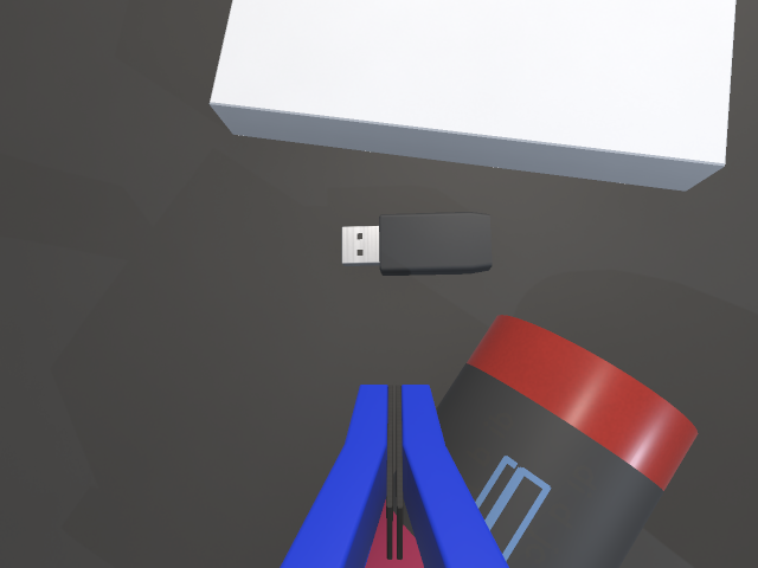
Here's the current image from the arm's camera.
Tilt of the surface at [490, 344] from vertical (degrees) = 19
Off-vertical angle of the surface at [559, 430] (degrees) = 75
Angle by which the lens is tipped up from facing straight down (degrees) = 10
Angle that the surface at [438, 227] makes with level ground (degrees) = 0
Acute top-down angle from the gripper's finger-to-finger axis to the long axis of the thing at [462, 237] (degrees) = 1
